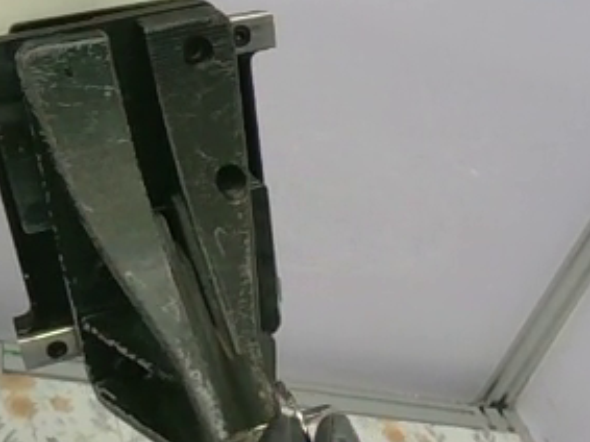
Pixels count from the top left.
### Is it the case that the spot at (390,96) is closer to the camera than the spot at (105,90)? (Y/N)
N

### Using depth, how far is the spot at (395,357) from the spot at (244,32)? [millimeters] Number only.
892

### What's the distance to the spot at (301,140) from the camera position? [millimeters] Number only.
911

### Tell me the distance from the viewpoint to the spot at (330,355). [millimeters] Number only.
1072

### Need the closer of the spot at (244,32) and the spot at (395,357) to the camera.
spot at (244,32)

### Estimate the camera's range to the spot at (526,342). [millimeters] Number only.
1120

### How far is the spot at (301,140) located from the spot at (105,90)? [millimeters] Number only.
697

